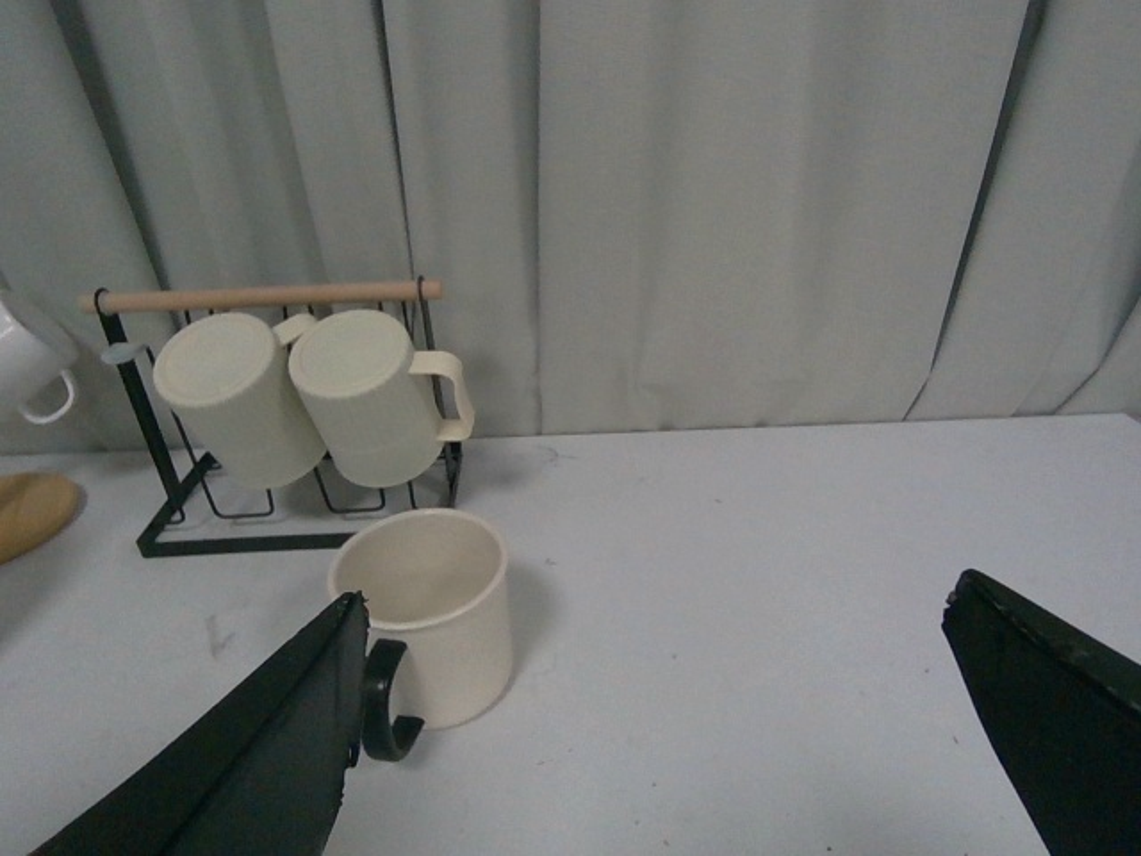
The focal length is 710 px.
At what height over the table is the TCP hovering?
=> 10.2 in
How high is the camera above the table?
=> 12.9 in
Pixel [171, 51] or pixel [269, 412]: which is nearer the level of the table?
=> Pixel [269, 412]
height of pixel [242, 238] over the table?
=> 7.8 in
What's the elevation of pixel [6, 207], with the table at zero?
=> 8.9 in
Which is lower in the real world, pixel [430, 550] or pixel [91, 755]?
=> Pixel [91, 755]
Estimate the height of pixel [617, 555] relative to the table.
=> 0.0 in
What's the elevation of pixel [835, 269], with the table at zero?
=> 6.1 in
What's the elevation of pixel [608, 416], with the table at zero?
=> 0.8 in
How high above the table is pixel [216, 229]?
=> 8.2 in
